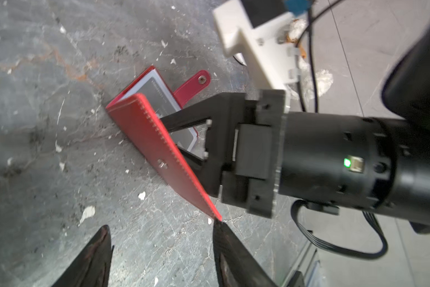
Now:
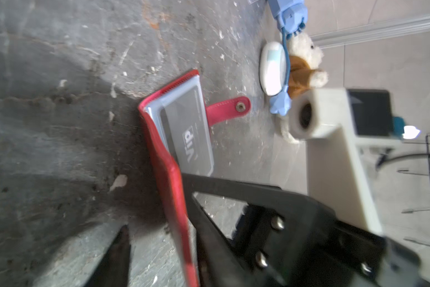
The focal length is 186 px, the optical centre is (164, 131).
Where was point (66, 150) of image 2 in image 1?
[28, 208]
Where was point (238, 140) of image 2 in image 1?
hidden
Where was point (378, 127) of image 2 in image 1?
moved
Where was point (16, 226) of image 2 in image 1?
[3, 275]
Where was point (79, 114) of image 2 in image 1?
[31, 177]
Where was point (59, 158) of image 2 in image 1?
[24, 215]
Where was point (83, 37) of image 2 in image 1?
[16, 120]
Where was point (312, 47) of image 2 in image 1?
out of view
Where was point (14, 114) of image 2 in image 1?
out of view
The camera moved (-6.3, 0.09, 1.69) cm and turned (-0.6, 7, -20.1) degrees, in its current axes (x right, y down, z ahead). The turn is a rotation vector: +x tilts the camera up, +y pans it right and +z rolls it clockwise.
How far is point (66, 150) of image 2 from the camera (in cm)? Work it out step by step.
In image 1: (28, 208)
Lens distortion: small, but non-square pixels can throw off triangulation
Depth by eye: about 9.0 cm
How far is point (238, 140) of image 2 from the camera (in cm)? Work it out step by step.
In image 1: hidden, so can't triangulate
Depth by eye: about 31.0 cm
